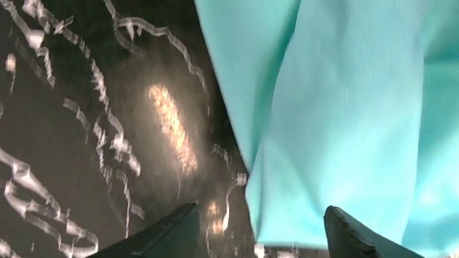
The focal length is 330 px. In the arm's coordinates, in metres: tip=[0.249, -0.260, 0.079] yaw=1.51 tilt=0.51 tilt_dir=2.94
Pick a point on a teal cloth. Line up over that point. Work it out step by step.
Teal cloth: pixel (378, 84)
Spot straight below the gripper: (255, 171)
Gap right in the picture ≈ 0.053 m
Gap up in the picture ≈ 0.057 m
Picture right, in the arm's axes = (cos(yaw), sin(yaw)) = (cos(1.51), sin(1.51)) = (0.061, 0.998)
Picture up, in the arm's axes = (-sin(yaw), cos(yaw)) = (-0.998, 0.061)
Move = gap right × picture right + gap up × picture up = 0.053 × (0.061, 0.998) + 0.057 × (-0.998, 0.061) = (-0.054, 0.056) m
Target = tip + move = (0.249, -0.260) + (-0.054, 0.056) = (0.195, -0.204) m
Distance to move = √((-0.054)² + 0.056²) = 0.078 m
Lined up before the move (within 0.02 m)? 0.078 ≥ 0.02, so no
